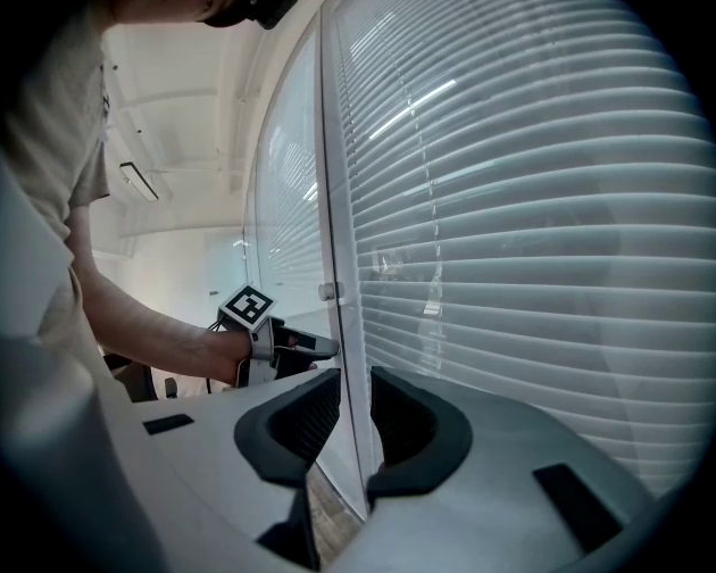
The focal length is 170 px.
The spot at 504,196 lies at roughly 113 mm from the camera.
The depth of the spot at 233,212 exceeds that of the spot at 434,225 by 3273 mm.
From the viewpoint of this photo, the spot at 273,326 is 241 mm away.
Seen from the camera, the spot at 350,317 lies at a depth of 296 mm.
